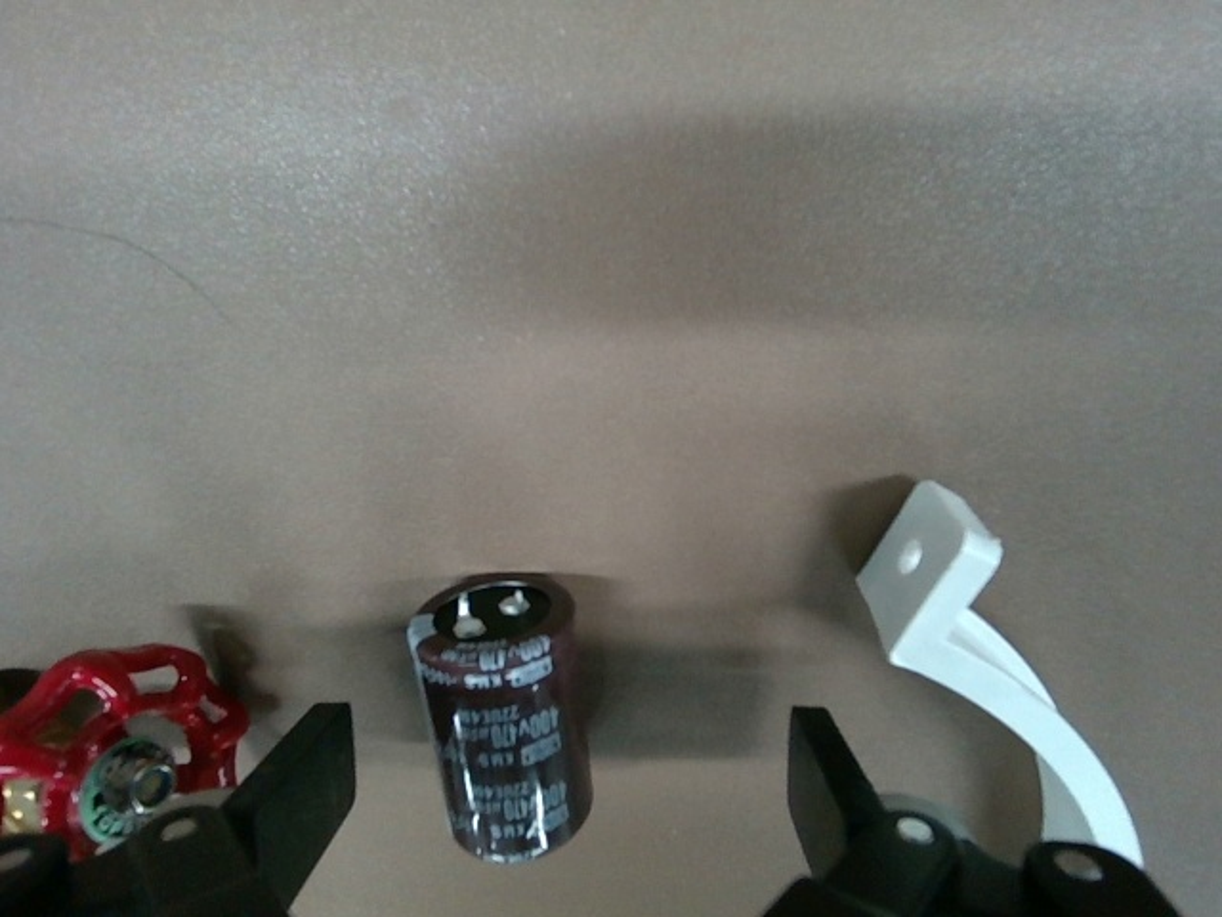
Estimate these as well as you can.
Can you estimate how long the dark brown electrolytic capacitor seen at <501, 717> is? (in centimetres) 5.4 cm.
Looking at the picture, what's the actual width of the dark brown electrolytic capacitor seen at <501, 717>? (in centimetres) 2.7 cm.
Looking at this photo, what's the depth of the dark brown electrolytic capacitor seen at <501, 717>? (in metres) 0.126 m.
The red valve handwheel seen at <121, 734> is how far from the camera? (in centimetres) 13.1 cm.
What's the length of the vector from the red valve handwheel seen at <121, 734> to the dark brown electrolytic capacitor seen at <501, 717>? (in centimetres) 6.9 cm.
